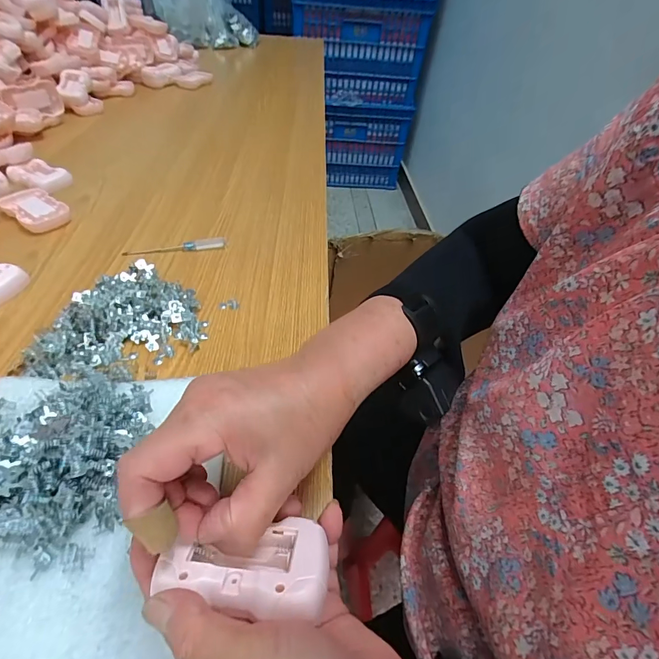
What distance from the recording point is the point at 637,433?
18.9 cm

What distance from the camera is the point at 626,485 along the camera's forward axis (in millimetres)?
190

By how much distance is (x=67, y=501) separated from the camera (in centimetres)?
24.1

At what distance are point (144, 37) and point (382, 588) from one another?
138.1 centimetres

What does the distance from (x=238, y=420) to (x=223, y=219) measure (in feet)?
1.365

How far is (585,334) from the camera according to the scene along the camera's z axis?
21.6 cm

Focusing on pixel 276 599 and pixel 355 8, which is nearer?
pixel 276 599

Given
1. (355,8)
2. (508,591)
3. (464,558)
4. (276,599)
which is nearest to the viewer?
(276,599)

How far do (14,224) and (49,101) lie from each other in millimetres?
345

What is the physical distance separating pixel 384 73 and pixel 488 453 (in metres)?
1.940

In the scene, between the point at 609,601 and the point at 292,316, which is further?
the point at 292,316

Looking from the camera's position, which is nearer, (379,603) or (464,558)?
(464,558)

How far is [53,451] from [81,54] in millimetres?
921

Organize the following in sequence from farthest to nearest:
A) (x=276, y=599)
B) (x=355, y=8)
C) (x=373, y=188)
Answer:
(x=373, y=188)
(x=355, y=8)
(x=276, y=599)

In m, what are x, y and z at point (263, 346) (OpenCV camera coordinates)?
(-0.064, 0.016, 0.381)

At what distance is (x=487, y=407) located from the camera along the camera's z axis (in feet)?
0.909

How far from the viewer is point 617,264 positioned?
0.691ft

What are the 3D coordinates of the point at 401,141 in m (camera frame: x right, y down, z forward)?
(0.384, -1.007, 2.104)

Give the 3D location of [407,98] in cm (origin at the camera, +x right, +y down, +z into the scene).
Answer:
(37.4, -111.0, 189.3)

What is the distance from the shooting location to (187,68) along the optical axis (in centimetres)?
91.8

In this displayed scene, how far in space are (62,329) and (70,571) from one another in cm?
21.4

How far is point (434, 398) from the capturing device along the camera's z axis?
0.286 meters

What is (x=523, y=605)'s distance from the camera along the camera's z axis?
0.758 ft
